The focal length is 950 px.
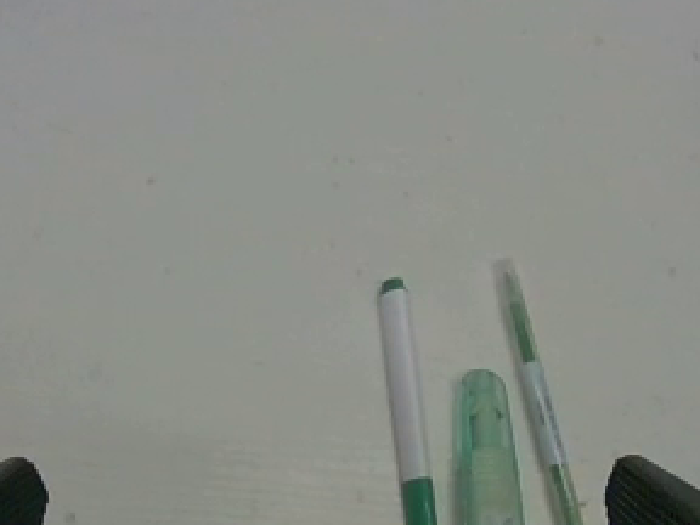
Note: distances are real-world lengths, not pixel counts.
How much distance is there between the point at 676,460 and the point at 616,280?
92mm

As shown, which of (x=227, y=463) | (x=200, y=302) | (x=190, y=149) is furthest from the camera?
(x=190, y=149)

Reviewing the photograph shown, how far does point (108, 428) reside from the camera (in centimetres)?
38.1

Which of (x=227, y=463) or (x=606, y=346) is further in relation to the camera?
(x=606, y=346)

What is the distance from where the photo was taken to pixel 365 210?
1.476 feet

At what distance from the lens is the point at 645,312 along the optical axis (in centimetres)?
45.8

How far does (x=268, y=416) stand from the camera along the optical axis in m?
0.397

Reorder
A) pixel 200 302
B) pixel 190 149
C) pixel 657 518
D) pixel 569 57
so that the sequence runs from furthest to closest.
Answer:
pixel 569 57
pixel 190 149
pixel 200 302
pixel 657 518

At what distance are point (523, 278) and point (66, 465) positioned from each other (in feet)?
0.733

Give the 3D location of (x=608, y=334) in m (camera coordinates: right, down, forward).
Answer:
(0.123, 0.035, 0.449)

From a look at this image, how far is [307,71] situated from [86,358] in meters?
0.180

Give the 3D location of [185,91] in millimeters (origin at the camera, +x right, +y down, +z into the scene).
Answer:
(-77, -79, 457)

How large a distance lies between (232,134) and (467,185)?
115mm

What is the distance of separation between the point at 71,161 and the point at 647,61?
30.8cm

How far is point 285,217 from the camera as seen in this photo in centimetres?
43.9

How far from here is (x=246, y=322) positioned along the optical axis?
413mm

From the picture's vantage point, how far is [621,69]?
52.0 cm

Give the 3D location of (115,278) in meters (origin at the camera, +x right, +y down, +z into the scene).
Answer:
(-0.100, 0.007, 0.409)

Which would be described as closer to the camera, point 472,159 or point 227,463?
point 227,463

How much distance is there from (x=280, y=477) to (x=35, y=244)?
144 millimetres

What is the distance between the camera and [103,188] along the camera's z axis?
16.79 inches

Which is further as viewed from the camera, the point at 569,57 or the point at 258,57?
the point at 569,57

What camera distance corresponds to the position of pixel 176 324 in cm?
40.6
